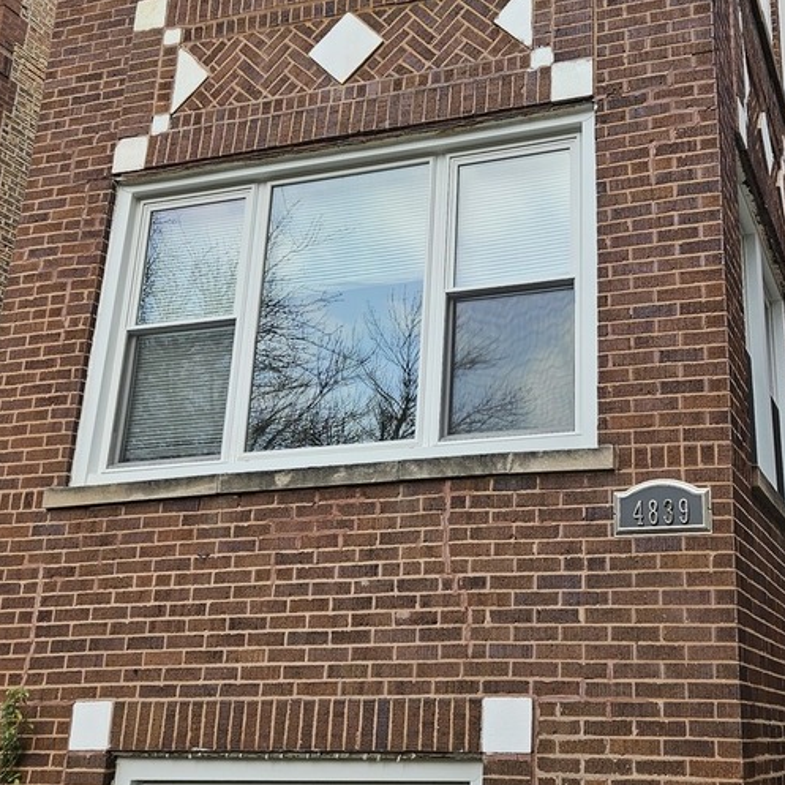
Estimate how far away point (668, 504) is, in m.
4.607
